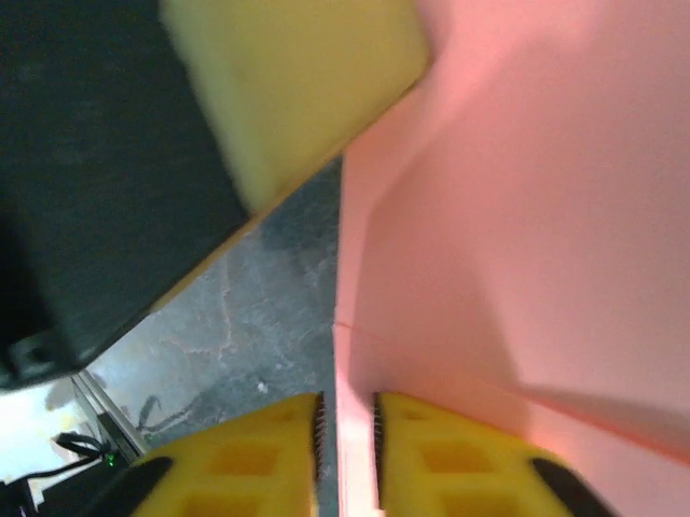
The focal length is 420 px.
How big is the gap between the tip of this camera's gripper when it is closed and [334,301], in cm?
2.7

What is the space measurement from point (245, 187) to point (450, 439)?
2.12 inches

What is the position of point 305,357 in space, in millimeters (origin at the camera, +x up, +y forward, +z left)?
(-30, 123, 13)

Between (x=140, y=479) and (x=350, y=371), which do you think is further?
(x=350, y=371)

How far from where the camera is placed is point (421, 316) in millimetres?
86

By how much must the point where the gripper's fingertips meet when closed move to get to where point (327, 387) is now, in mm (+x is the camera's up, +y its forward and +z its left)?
(-2, 26, 7)

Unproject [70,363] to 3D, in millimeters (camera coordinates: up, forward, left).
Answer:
(-16, 62, 41)

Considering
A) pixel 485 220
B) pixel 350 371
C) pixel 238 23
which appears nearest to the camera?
pixel 238 23

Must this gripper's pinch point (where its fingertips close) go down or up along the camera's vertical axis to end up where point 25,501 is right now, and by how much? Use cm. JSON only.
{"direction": "down", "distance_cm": 15.3}

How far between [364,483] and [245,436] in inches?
2.26

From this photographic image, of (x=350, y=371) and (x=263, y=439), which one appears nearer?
(x=263, y=439)

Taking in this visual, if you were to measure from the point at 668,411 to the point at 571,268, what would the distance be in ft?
0.07

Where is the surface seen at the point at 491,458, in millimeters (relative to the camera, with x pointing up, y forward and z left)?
(-32, 65, -22)

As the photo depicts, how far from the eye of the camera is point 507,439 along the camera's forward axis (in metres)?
0.07

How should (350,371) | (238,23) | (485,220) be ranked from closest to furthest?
1. (238,23)
2. (485,220)
3. (350,371)

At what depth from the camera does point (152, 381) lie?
0.27m

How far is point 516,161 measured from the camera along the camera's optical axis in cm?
6.5

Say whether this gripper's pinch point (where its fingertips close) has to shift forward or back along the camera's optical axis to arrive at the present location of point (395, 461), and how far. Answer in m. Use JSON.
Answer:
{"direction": "back", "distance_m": 0.029}

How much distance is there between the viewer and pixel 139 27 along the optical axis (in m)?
0.05

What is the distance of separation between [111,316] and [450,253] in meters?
0.06

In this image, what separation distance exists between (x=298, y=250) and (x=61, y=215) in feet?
0.21

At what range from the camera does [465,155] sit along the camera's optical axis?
7.1 centimetres

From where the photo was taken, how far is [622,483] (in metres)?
0.06

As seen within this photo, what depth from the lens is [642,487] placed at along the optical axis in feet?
0.20

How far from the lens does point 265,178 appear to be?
1.98 inches

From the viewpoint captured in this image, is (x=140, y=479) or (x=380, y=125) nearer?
(x=140, y=479)

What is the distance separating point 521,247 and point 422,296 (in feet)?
0.08
